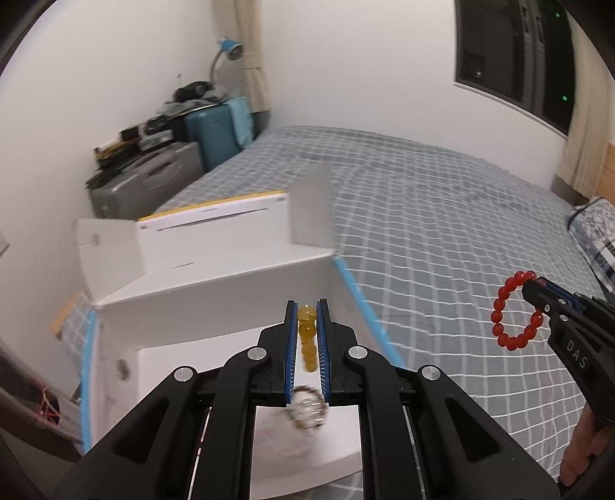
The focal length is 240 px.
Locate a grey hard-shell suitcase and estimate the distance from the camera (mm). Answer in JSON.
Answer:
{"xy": [148, 175], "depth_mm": 635}

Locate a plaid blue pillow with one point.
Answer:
(600, 231)

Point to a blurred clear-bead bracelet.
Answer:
(308,410)

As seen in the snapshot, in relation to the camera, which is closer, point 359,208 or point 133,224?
point 133,224

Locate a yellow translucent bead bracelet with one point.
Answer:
(308,335)

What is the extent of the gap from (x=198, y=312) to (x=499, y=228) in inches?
34.53

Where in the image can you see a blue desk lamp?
(230,46)

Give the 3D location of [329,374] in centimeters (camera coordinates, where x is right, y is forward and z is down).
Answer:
(0.8, 7.0, 4.0)

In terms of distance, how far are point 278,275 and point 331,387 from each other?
226mm

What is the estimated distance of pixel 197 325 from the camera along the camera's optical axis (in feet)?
0.978

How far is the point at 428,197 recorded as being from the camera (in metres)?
0.719

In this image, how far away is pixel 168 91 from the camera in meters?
0.768

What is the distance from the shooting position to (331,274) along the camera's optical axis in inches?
12.40

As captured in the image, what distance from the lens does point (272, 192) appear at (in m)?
0.498

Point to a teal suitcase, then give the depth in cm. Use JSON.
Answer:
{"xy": [217, 131], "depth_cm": 87.8}

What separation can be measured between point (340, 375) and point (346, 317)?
231 mm

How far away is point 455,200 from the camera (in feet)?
2.349

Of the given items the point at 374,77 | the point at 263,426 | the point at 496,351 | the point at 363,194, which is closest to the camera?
the point at 263,426

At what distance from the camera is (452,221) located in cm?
61.5

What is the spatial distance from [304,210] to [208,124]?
2.411 feet

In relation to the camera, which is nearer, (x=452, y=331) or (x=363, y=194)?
(x=452, y=331)

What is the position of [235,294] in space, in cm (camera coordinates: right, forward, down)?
(-8.7, 28.3, 5.2)

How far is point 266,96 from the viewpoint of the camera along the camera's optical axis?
103.4 centimetres
